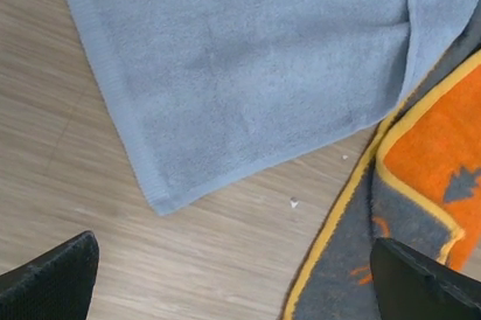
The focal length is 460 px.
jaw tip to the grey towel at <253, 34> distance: 0.208 metres.
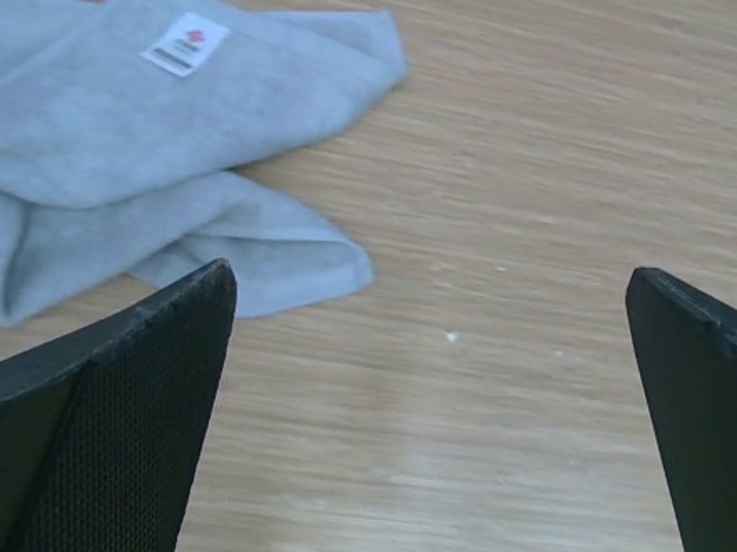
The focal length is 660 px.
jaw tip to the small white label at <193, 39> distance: 0.319 metres.
